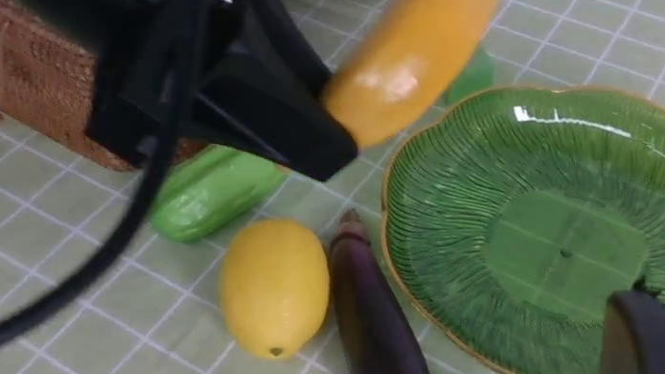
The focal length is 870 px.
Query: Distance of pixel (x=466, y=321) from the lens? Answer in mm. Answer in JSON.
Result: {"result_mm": 537}
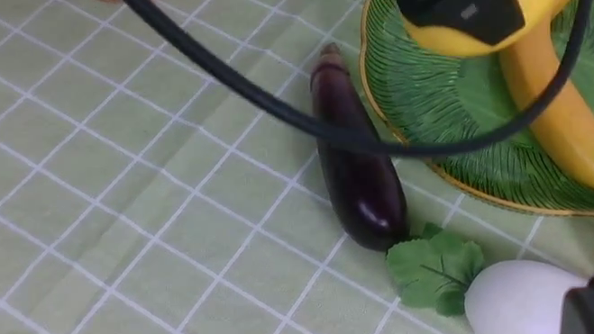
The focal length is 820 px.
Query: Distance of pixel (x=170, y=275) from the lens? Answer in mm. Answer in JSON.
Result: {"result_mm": 487}
